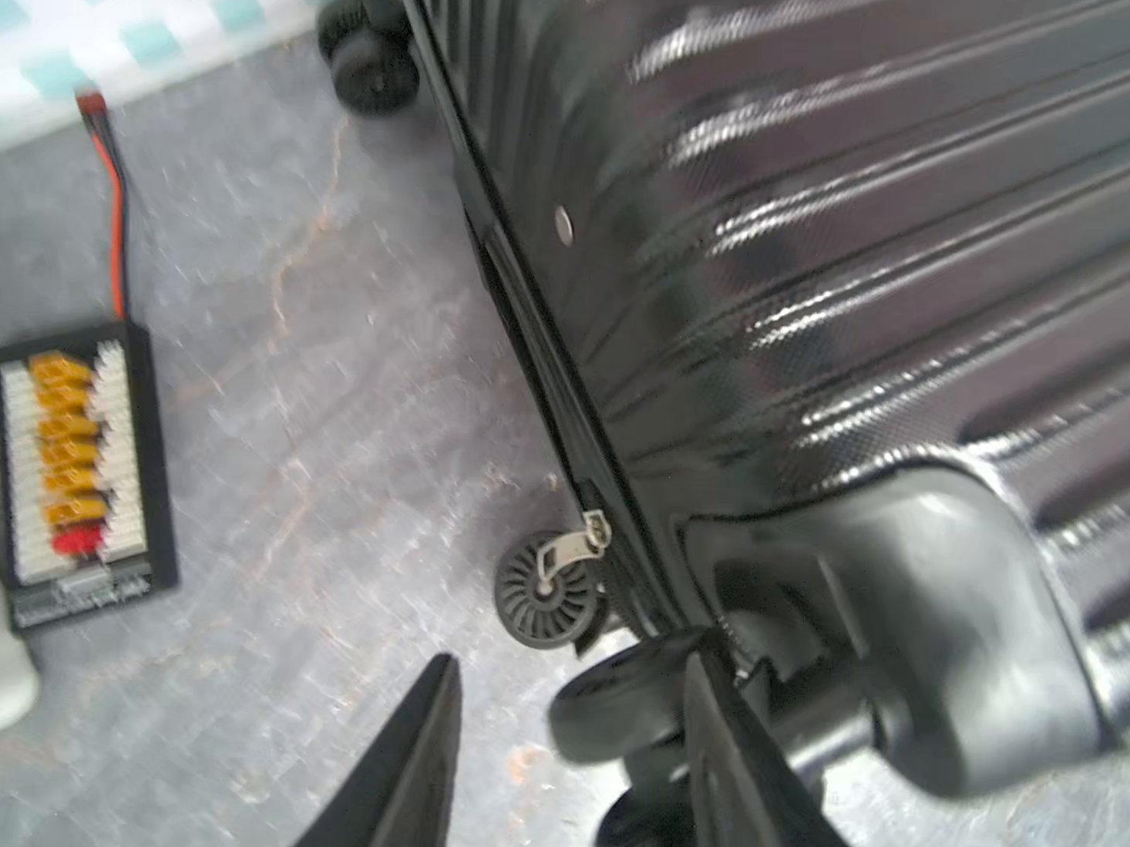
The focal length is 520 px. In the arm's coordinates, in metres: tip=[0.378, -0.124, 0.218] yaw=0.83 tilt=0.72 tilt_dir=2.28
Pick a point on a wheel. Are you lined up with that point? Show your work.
Wheel: at (602, 706)
Going straight down, the gripper lands at: (530, 594)
Error right in the picture ~ 0.011 m
Error up in the picture ~ -0.009 m
Picture right, in the arm's axes = (cos(yaw), sin(yaw)) = (cos(0.83), sin(0.83)) = (0.675, 0.738)
Picture up, in the arm's axes = (-sin(yaw), cos(yaw)) = (-0.738, 0.675)
Move = error right * picture right + error up * picture up = 0.011 * (0.675, 0.738) + (-0.009) * (-0.738, 0.675) = (0.014, 0.002) m
Target = tip + move = (0.378, -0.124) + (0.014, 0.002) = (0.392, -0.122) m
Length of the move = sqrt(0.014**2 + 0.002**2) = 0.014 m
Lined up (within 0.02 m)? 0.014 < 0.02, so yes
